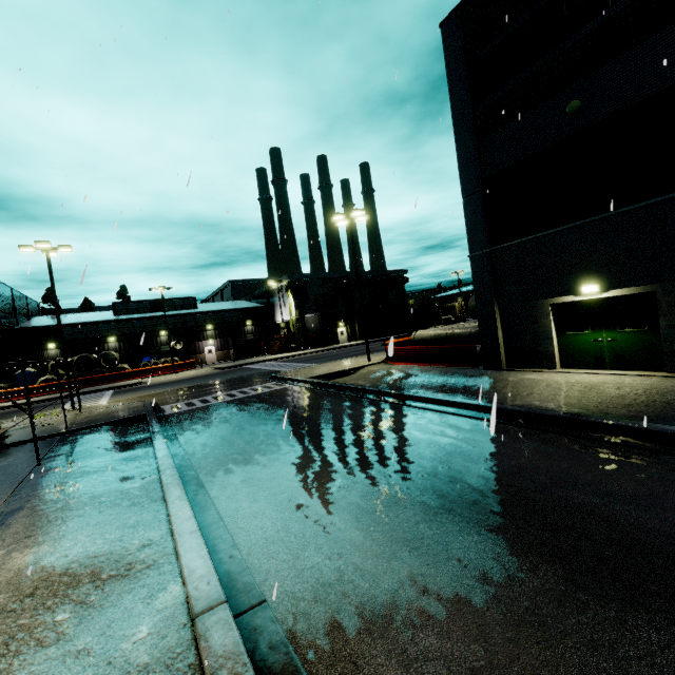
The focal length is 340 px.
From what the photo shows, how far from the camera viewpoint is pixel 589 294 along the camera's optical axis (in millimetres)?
11445

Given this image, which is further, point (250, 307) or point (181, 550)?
point (250, 307)

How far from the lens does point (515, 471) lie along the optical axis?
231 inches

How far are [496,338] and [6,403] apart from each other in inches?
1665

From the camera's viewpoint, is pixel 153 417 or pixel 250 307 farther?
pixel 250 307

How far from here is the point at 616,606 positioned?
3133 mm

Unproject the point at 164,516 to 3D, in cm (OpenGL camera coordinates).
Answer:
(-325, -335, -633)

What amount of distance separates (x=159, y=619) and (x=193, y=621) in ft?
3.68

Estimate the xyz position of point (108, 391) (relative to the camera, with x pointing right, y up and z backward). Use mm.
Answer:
(-20741, -4911, -30516)

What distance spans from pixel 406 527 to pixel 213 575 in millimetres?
2549

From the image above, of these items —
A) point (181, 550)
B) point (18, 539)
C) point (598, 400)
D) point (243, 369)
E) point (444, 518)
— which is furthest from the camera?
point (243, 369)

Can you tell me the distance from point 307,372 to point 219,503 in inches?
609

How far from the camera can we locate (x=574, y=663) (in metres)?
2.70

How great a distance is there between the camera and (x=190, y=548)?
4.48 m

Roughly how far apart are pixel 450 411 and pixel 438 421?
698 mm

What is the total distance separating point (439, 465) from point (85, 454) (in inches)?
417

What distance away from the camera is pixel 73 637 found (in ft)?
12.8

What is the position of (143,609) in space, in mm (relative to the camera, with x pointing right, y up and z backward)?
(-2406, -3376, -4195)

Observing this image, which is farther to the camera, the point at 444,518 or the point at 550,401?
the point at 550,401

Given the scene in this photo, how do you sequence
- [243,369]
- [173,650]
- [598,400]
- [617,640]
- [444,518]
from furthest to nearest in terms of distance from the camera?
[243,369], [598,400], [444,518], [173,650], [617,640]

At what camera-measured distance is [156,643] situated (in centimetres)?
367

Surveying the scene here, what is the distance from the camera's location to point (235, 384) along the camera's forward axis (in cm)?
2305

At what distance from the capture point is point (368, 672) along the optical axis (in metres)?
2.86
